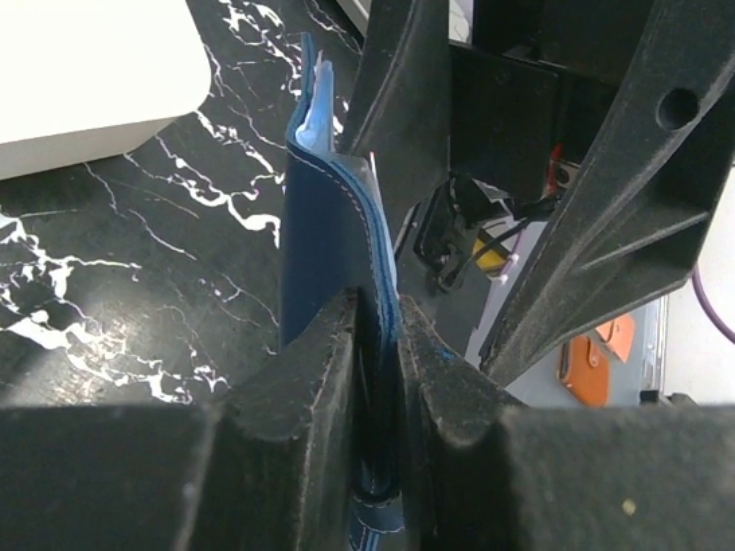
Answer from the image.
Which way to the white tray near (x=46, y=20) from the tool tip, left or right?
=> Left, no doubt.
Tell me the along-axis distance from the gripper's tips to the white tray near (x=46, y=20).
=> 0.240m more.
